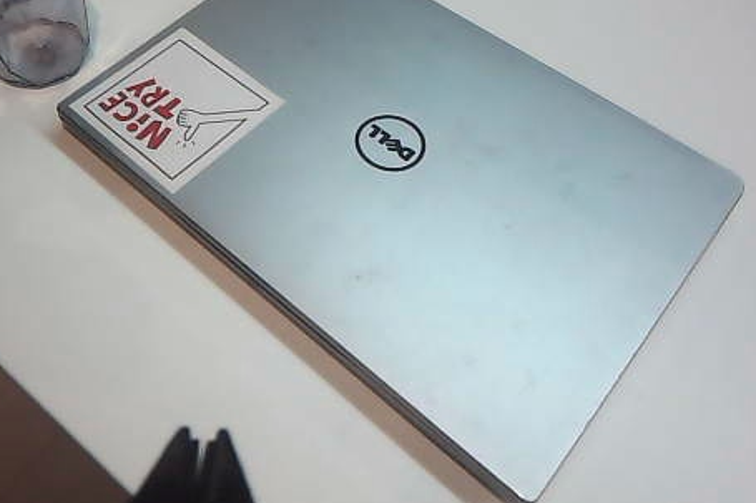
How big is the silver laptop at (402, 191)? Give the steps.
Real size ≈ 31.8 cm
Opposite edges: (164, 31), (635, 348)
Size in the image = √((635 − 164)² + (348 − 31)²) = 568 px
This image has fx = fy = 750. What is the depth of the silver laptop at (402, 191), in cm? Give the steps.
Distance from the camera = focal length × real size ÷ size in the image = 750 × 31.8 ÷ 568 = 42.0 cm
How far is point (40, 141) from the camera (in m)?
0.451
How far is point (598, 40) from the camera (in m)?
0.506
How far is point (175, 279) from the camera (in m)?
0.400
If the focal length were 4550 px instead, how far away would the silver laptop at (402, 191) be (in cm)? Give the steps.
Distance from the camera = focal length × real size ÷ size in the image = 4550 × 31.8 ÷ 568 = 254.7 cm
